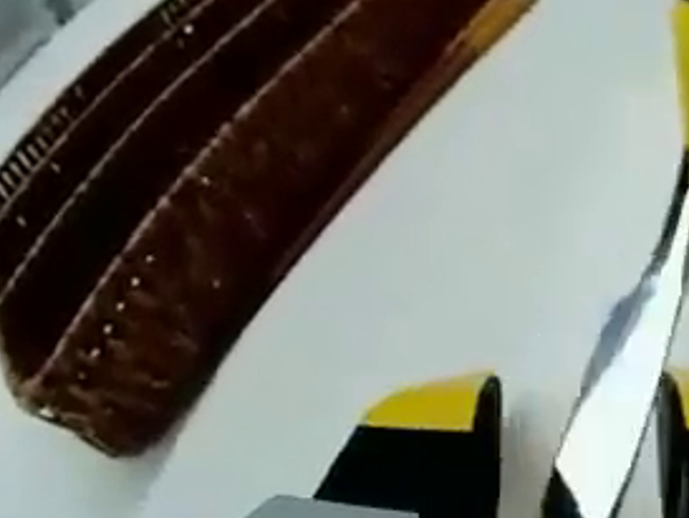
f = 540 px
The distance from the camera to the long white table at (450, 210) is 0.188 m.
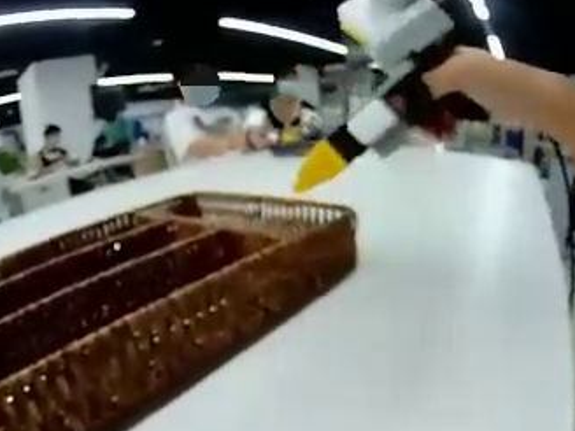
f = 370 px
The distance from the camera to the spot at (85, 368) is 0.141 m.
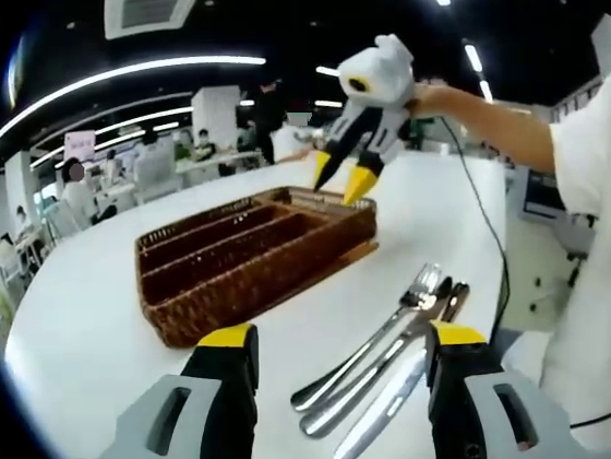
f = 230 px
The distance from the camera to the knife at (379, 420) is 0.108 m.
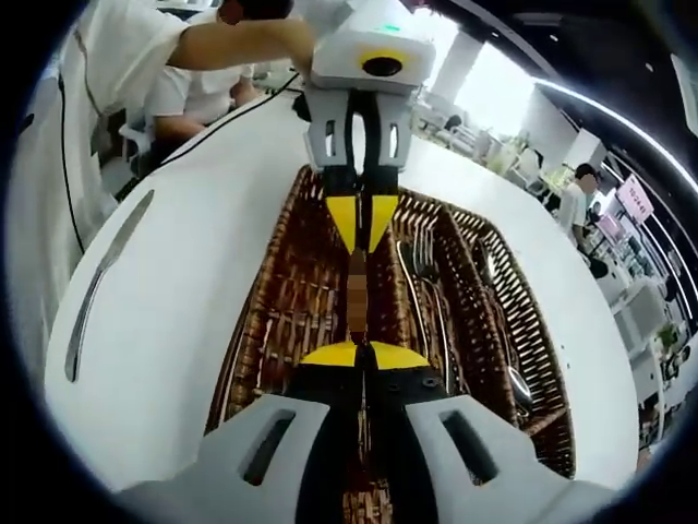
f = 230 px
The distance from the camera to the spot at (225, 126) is 0.345 m.
